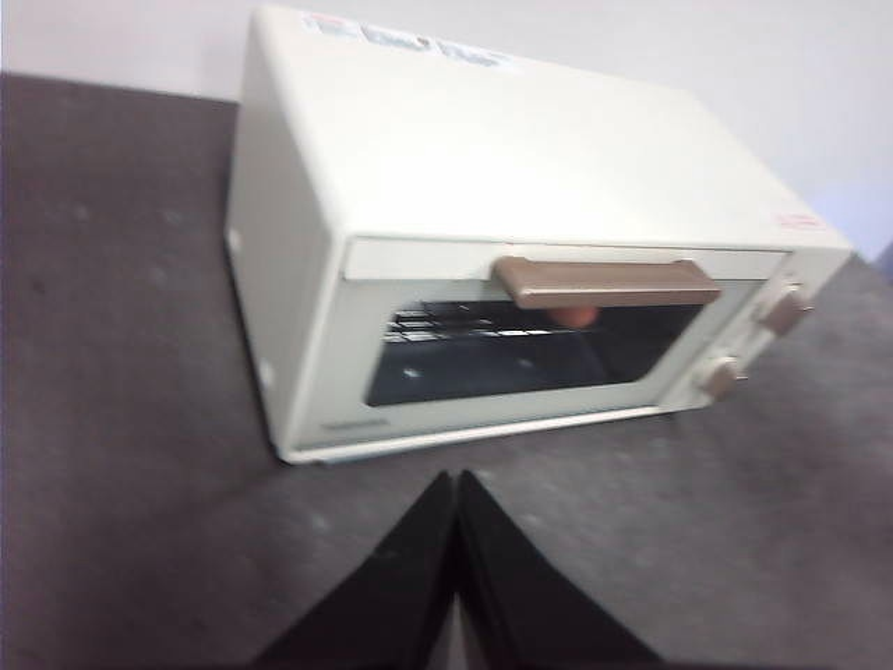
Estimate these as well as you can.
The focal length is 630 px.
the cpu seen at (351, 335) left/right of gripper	Can't see any cpu.
end effector lateral offset to the oven seen at (530, 265)	0.035 metres right.
